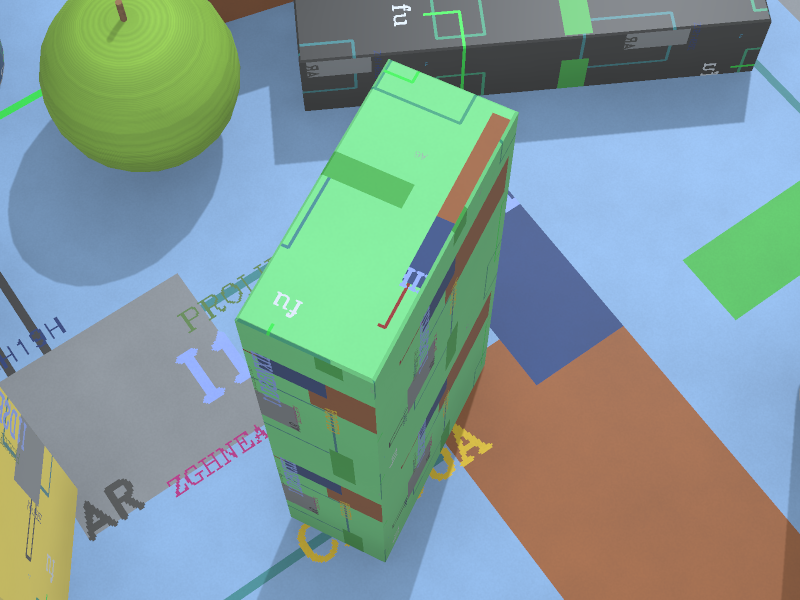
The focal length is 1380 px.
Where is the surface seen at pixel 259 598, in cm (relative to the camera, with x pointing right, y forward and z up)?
(-4.9, 48.3, -10.5)

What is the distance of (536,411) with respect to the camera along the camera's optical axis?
20.14 inches

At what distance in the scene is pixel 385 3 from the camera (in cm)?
54.4

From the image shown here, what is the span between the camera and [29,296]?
1.746 ft

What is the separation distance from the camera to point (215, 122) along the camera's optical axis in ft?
1.711

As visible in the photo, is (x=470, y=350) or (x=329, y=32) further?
(x=329, y=32)

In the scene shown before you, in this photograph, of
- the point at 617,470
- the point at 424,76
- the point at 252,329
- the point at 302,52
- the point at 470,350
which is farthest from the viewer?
the point at 302,52

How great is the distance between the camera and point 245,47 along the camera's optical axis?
57.9 cm

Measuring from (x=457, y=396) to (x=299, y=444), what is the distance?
0.305ft

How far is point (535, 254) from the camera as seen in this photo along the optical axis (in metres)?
0.538

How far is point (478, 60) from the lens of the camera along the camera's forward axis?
21.44 inches

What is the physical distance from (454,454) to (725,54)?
0.200 metres

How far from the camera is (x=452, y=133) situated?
0.355 m

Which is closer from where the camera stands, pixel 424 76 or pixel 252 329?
pixel 252 329

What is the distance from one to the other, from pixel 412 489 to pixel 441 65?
17.4 centimetres

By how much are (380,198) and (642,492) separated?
20.2 centimetres

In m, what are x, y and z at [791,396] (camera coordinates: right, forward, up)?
(0.146, 0.513, -0.036)
